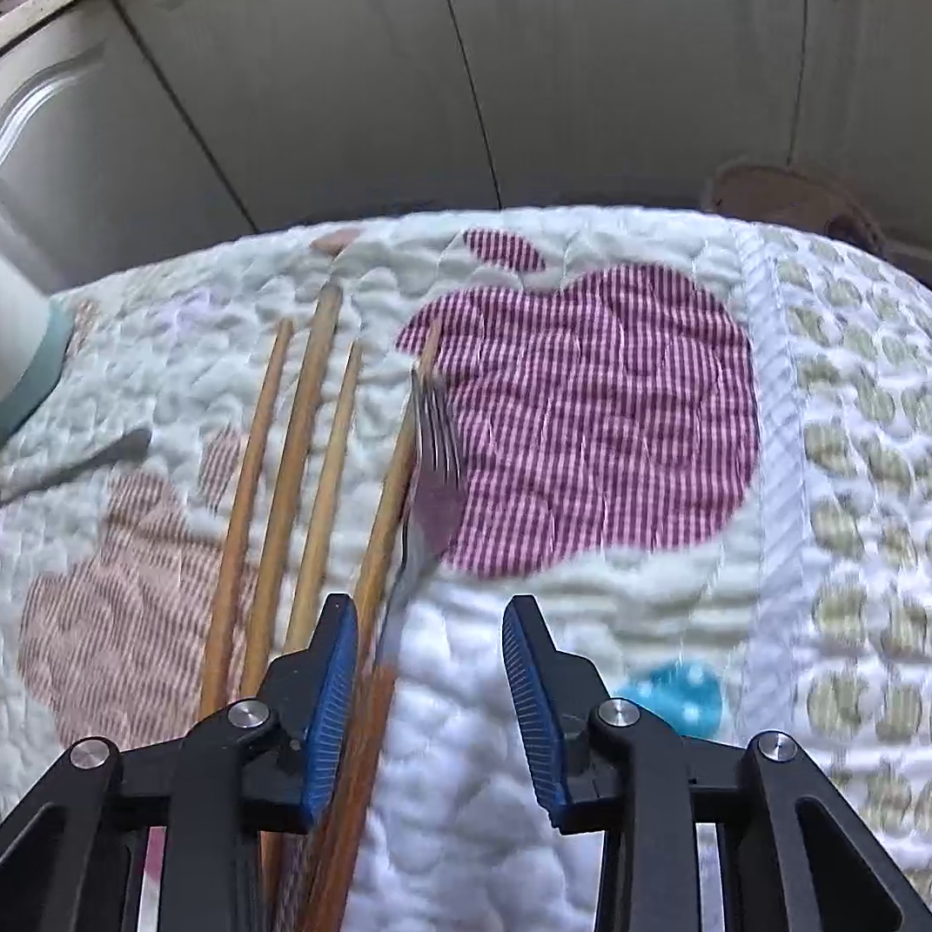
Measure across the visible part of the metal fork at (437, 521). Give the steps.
Physical span ≈ 1.8 cm
Opposite edges: (402, 517), (460, 525)
Span in the image = √((460 - 402)² + (525 - 517)²) = 59 px
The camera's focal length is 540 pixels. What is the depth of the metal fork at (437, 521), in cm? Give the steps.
Distance = focal length · physical span / span in the image = 540 · 1.8 / 59 = 16.5 cm
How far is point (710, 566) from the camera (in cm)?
13.0
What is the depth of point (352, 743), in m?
0.13
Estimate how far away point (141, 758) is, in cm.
6.8
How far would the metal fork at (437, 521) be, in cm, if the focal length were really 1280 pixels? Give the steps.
Distance = focal length · physical span / span in the image = 1280 · 1.8 / 59 = 39.1 cm
